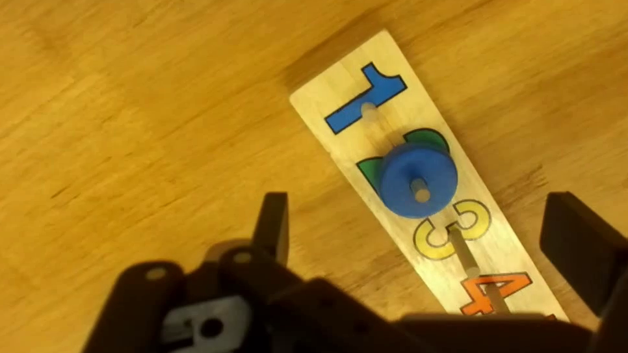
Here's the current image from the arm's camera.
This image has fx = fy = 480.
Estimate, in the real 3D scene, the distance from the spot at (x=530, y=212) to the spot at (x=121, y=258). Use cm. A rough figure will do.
22 centimetres

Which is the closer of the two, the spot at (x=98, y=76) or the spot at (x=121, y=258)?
the spot at (x=98, y=76)

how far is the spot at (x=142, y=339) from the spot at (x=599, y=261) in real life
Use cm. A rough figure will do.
11 centimetres

